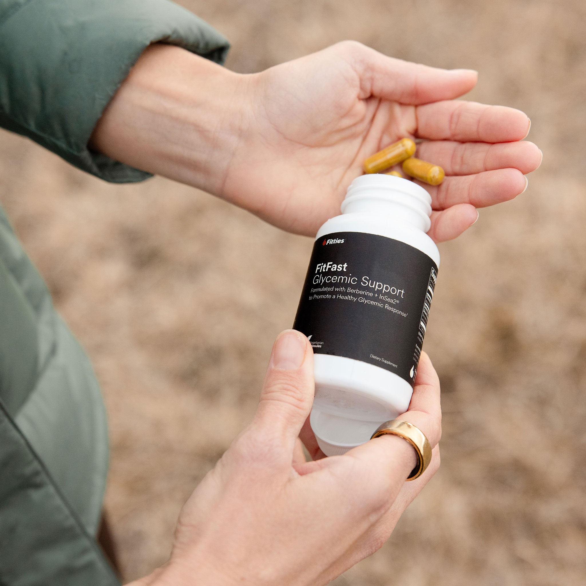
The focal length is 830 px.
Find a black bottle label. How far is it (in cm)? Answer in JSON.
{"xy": [368, 300], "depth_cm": 30.5}
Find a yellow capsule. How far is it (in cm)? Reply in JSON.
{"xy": [389, 156], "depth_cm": 37.6}
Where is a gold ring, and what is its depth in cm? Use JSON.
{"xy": [412, 439], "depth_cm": 29.6}
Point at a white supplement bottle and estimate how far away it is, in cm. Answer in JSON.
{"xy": [368, 307], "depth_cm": 30.5}
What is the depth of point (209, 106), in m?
0.396
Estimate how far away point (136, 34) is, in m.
0.355
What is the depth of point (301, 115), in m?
0.389
